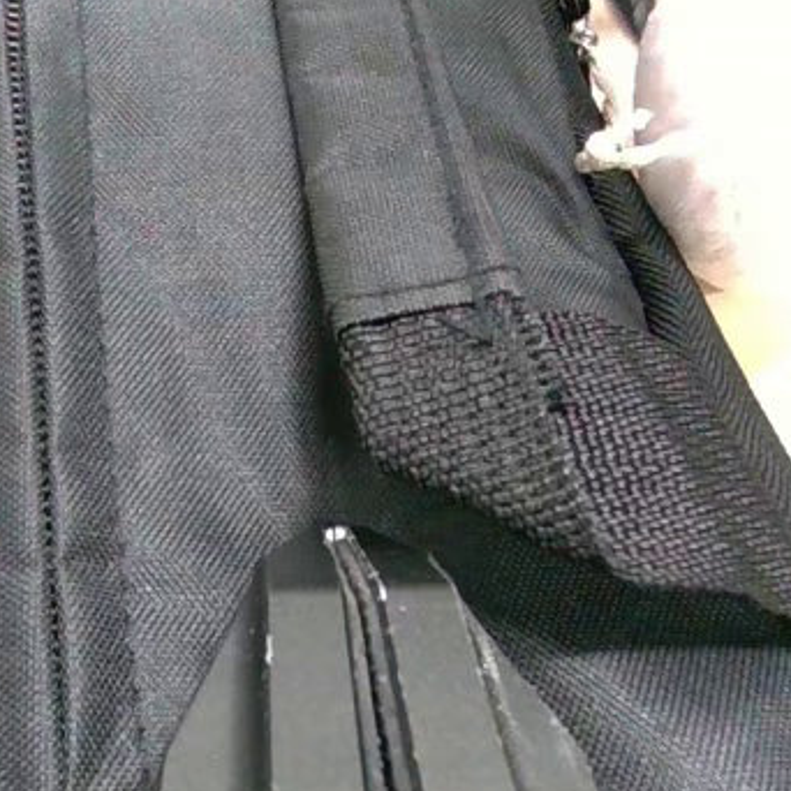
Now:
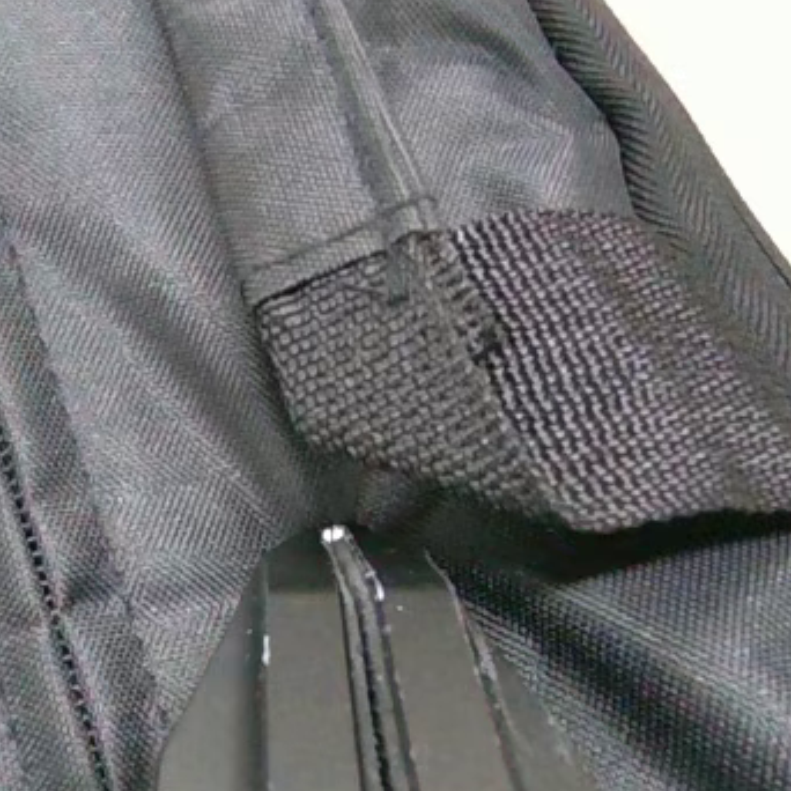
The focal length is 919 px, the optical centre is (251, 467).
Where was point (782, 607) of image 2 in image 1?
[773, 712]
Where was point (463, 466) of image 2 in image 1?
[522, 499]
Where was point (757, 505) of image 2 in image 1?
[767, 602]
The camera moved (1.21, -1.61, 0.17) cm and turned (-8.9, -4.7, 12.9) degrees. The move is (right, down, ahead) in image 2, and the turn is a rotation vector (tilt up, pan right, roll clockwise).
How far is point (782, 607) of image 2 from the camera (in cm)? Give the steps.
Same point in image 1: (773, 712)
Lens distortion: small
Corrected for the turn = (773, 712) rotated by (8.9, 4.7, -12.9) degrees = (894, 440)
Disparity in y = 440 − 607 = -167 px
Pixels from centre = 440 − 467 = -27 px
Depth = (focal length × move down − pixels from centre × move ahead) / disparity = (919 × (-1.61) − (-27) × 0.17) / (-167) = (-1479.59 − (-4.59)) / (-167) = -1475 / (-167) = 8.8 cm
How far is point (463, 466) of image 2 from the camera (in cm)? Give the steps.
Same point in image 1: (522, 499)
Lens distortion: small
Corrected for the turn = (522, 499) rotated by (8.9, 4.7, -12.9) degrees = (593, 283)
Disparity in y = 283 − 466 = -183 px
Pixels from centre = 283 − 467 = -184 px
Depth = (focal length × move down − pixels from centre × move ahead) / disparity = (919 × (-1.61) − (-184) × 0.17) / (-183) = (-1479.59 − (-31.28)) / (-183) = -1448.31 / (-183) = 7.9 cm
